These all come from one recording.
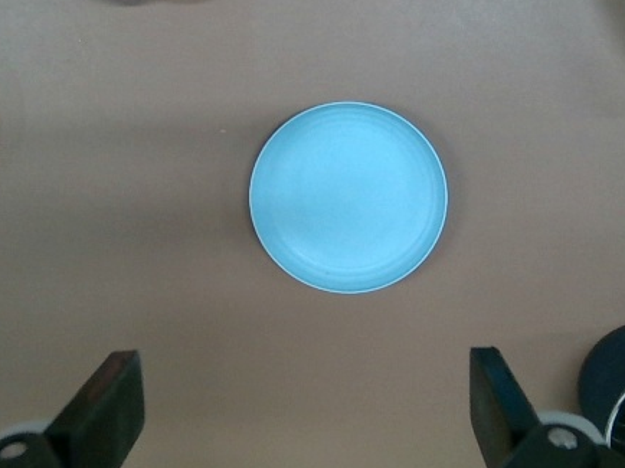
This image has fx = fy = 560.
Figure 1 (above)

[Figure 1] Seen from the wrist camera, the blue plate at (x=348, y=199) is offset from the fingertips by 2 centimeters to the right.
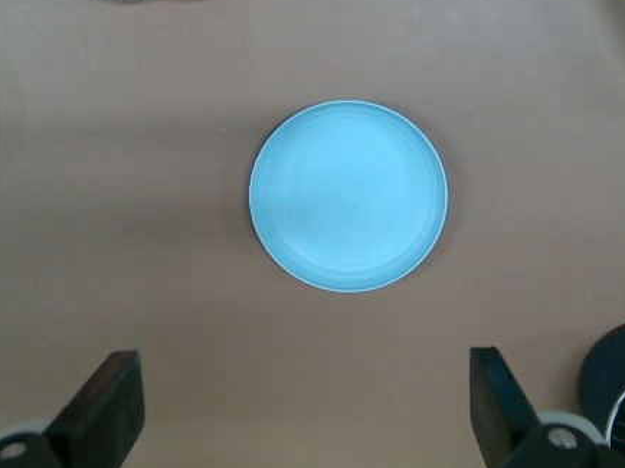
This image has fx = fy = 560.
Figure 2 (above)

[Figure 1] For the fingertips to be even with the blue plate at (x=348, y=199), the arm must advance 41 centimeters.
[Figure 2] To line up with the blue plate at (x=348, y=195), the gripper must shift right.
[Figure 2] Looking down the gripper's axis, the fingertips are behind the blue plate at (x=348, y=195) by 41 centimeters.
